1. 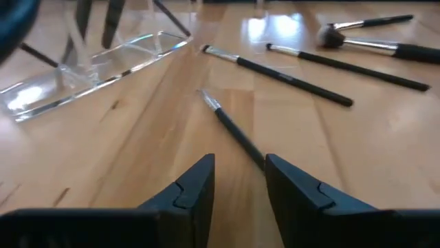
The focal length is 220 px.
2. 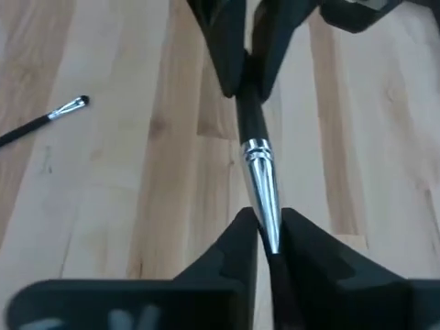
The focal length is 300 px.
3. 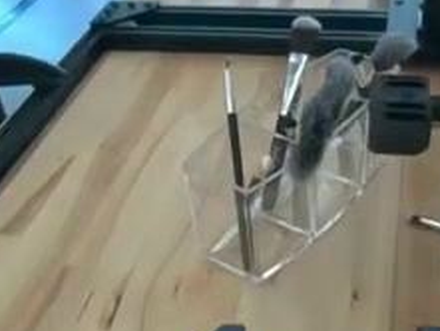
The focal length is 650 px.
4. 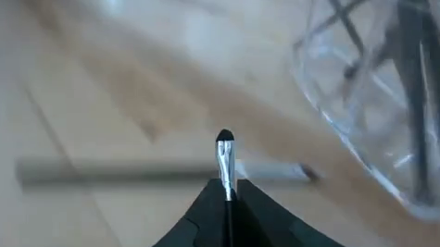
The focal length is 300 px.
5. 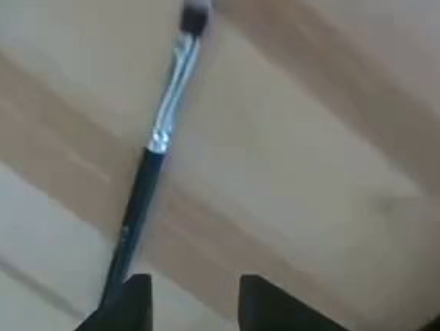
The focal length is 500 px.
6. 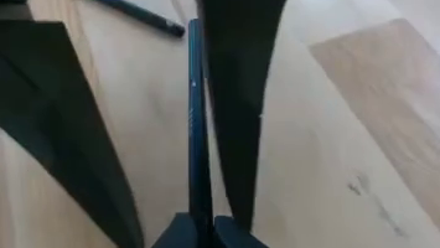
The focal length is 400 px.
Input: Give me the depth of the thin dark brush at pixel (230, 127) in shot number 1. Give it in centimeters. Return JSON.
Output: {"result_cm": 14.1}
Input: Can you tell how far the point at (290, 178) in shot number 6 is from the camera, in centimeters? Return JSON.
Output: {"result_cm": 14.5}
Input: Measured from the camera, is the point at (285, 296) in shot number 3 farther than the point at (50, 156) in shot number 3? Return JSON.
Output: {"result": false}
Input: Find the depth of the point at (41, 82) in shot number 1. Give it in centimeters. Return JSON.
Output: {"result_cm": 19.5}
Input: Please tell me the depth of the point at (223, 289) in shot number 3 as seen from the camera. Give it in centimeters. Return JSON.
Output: {"result_cm": 42.5}
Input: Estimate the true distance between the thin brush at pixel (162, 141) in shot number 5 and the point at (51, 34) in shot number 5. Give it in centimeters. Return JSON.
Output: {"result_cm": 5.4}
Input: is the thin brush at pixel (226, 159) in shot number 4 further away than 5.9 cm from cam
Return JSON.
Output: {"result": true}
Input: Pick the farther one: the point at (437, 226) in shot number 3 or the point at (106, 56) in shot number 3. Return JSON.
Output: {"result": "point at (106, 56) in shot number 3"}
